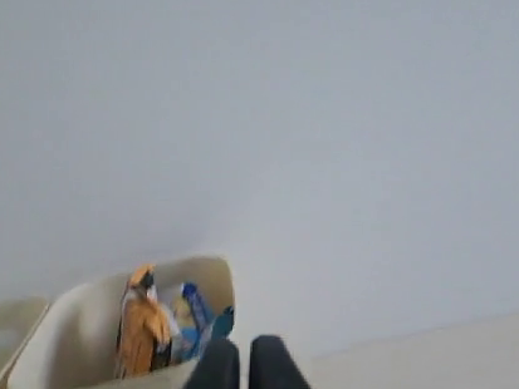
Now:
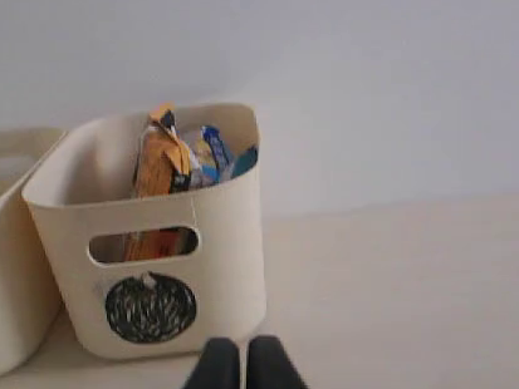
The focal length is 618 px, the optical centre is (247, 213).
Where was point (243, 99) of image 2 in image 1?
[219, 250]
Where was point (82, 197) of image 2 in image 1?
[67, 371]
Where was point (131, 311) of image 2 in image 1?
out of view
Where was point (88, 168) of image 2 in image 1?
[72, 339]
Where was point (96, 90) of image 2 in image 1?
[76, 260]
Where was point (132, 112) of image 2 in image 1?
[112, 276]
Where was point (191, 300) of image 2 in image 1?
out of view
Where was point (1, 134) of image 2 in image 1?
out of view
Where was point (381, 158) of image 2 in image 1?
[357, 294]
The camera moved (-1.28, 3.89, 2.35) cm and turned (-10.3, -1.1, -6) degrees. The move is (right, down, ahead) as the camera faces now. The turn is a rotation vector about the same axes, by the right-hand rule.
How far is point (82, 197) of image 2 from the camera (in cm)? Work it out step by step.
In image 1: (67, 371)
Lens distortion: small
Without the rotation = (67, 371) rotated by (10.3, 1.1, 6) degrees = (75, 238)
Parallax in y = 238 − 197 = 41 px
Pixels from centre = 238 − 213 = 25 px
Depth = (focal length × move down − pixels from centre × move ahead) / parallax = (618 × 3.89 − 25 × 2.35) / 41 = (2404.02 − 58.75) / 41 = 2345.27 / 41 = 57.2 cm
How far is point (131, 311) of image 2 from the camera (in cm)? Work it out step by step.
In image 1: out of view, so can't triangulate
Estimated depth ≈ 46.3 cm
